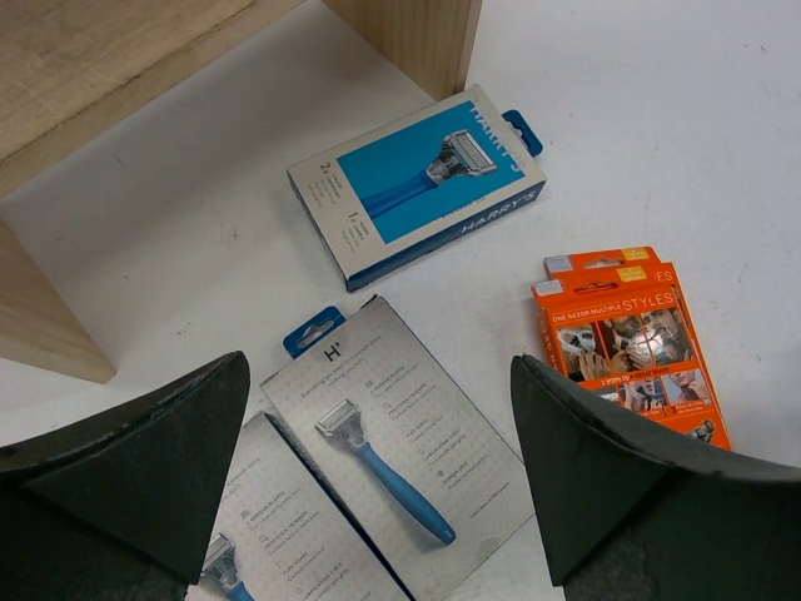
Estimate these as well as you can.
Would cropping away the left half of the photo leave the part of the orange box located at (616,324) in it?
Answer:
Yes
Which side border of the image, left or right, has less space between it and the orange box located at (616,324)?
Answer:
Right
